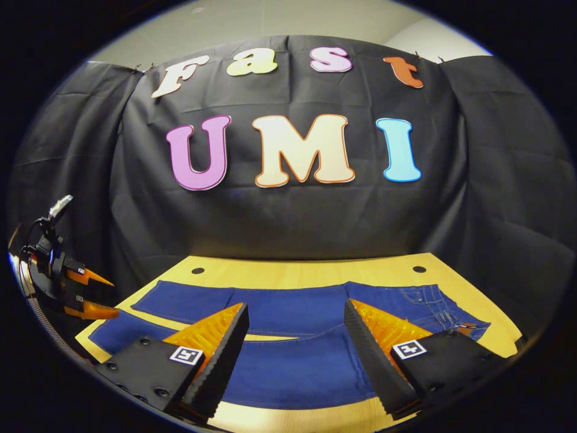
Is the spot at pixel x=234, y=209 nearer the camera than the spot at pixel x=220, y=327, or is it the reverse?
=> spot at pixel x=220, y=327
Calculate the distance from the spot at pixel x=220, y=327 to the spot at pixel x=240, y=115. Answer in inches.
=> 30.5
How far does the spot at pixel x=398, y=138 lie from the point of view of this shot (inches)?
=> 24.8
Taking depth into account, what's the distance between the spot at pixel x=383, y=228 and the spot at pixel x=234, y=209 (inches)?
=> 23.3
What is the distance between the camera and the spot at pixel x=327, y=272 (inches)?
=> 24.9
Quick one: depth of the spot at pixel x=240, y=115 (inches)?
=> 25.5
